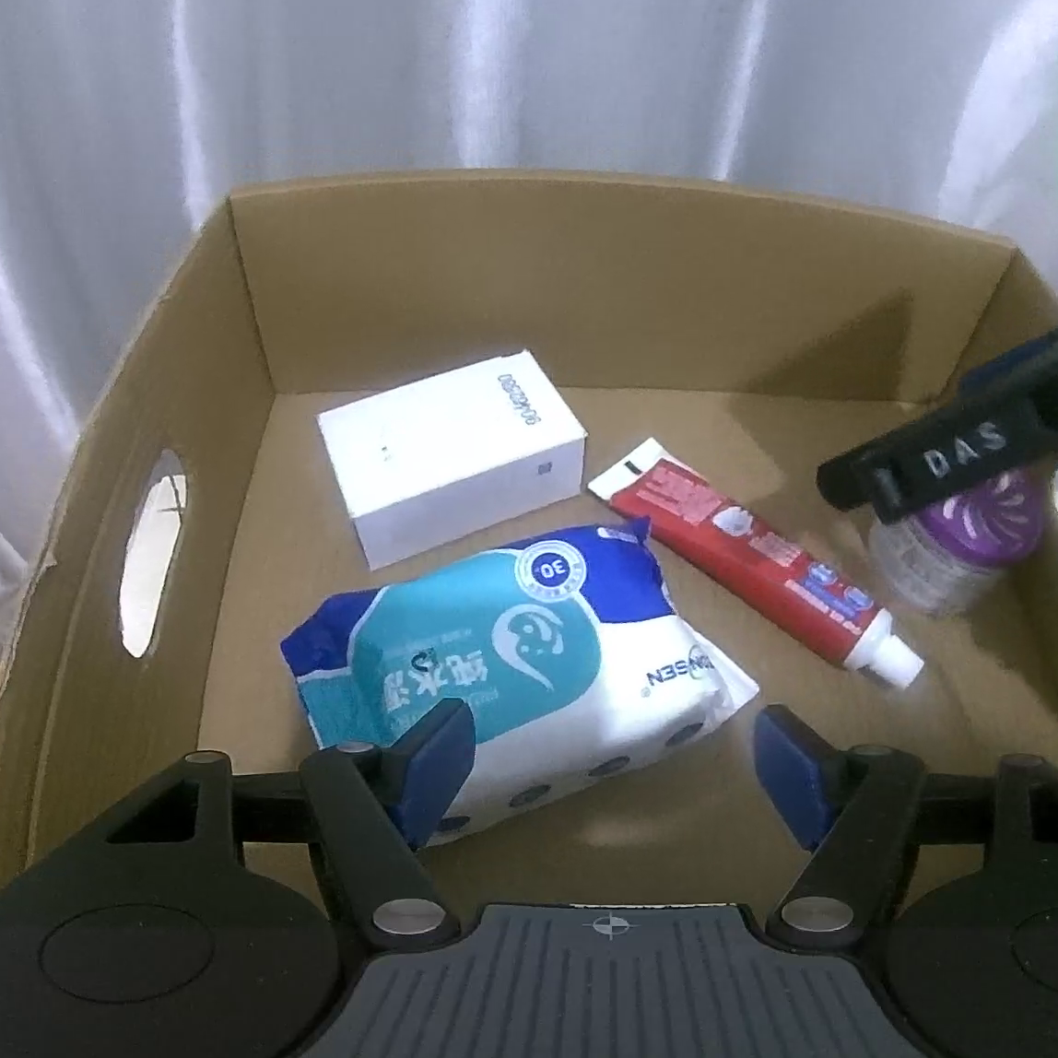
### If this photo were flipped horizontally, which side would the red toothpaste tube be on, right or left?
[a] left [b] right
[a] left

### Swiping on a touchscreen showing this image from the purple lid straight over to the red toothpaste tube, would the swipe go right or left?
[a] left [b] right
[a] left

### Is less or more of the purple lid found on the photo's right half than on its left half?
[a] less [b] more
[b] more

